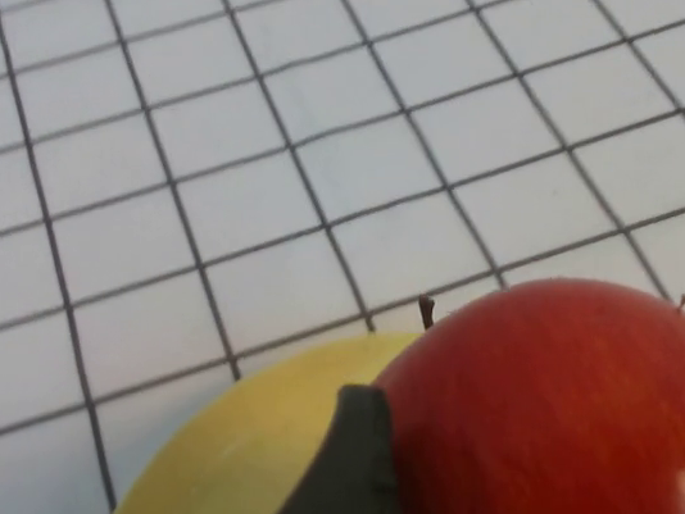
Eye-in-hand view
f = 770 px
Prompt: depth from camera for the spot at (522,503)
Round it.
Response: 9 centimetres.

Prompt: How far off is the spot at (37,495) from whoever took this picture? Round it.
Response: 24 centimetres.

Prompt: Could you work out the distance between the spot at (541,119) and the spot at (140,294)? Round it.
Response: 16 centimetres.

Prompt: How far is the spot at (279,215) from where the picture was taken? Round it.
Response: 29 centimetres.

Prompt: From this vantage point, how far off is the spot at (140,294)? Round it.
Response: 27 centimetres.

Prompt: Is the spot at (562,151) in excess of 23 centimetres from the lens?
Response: Yes.

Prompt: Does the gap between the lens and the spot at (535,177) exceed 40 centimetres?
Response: No.

